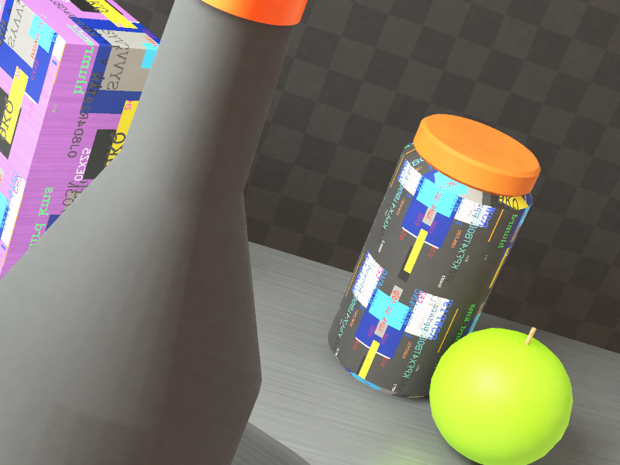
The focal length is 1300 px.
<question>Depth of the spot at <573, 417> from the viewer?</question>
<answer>roughly 31.4 inches</answer>
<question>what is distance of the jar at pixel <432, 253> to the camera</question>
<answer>roughly 27.6 inches</answer>
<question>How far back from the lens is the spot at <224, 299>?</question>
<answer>roughly 12.6 inches</answer>
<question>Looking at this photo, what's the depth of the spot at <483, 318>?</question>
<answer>roughly 34.5 inches</answer>
